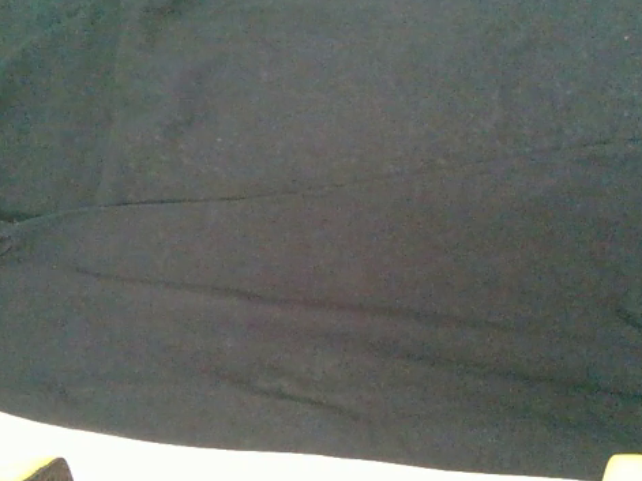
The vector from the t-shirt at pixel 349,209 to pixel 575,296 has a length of 12 cm.
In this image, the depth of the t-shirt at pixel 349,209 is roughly 28 cm.
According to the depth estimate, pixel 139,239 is 32 cm from the camera.
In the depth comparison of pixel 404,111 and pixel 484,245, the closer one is pixel 484,245.
